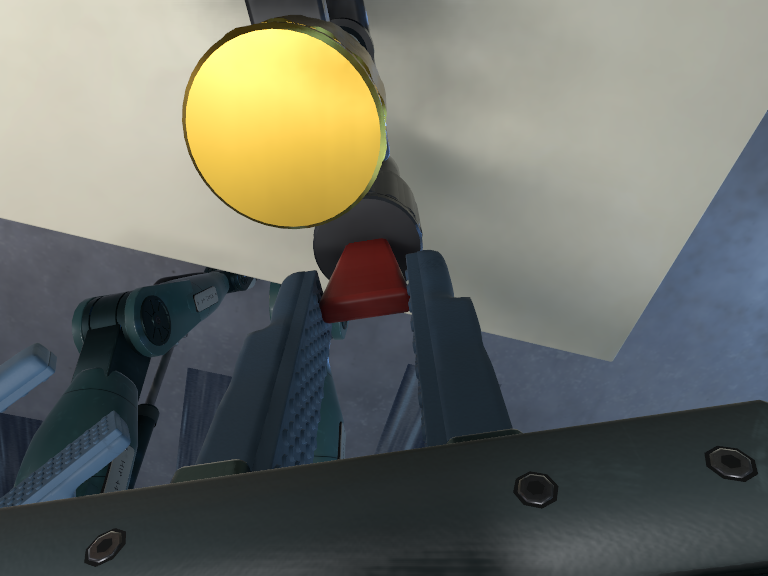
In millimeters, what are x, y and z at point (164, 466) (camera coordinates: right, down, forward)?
(-671, 546, 1577)

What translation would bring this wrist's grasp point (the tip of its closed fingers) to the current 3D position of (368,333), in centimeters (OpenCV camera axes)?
(-3.5, 11.7, 118.7)

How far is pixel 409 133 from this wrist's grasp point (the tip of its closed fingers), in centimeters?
19.9

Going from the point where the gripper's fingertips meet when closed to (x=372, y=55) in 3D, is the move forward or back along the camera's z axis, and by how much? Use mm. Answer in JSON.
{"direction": "forward", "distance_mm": 42}

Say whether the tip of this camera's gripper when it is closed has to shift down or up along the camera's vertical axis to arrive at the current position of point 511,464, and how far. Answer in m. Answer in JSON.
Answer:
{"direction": "down", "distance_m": 0.020}

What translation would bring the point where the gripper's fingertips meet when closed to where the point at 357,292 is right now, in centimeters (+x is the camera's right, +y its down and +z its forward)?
(-0.2, 0.0, -1.2)

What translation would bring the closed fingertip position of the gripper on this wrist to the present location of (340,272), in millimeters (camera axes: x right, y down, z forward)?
(-8, -5, 0)

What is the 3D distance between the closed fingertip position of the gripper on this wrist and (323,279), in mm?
227

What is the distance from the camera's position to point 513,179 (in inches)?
13.38

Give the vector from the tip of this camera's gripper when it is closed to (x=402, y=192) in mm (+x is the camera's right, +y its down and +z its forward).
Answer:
(11, -34, 28)

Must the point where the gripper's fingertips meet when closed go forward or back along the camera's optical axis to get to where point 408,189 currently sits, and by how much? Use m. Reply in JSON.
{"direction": "forward", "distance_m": 0.038}

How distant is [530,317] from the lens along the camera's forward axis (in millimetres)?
393

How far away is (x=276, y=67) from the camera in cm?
7.4

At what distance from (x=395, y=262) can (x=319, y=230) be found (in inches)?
1.25

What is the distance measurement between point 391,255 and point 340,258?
17mm

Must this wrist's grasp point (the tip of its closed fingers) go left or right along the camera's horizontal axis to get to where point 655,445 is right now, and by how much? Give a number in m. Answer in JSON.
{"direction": "right", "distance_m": 0.036}

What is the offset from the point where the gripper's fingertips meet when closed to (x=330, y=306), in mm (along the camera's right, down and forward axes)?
(-10, 4, -13)

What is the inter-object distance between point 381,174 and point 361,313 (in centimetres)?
6.6

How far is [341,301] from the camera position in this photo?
139 millimetres

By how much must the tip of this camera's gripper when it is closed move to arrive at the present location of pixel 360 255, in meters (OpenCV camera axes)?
(-0.002, -0.011, 0.008)
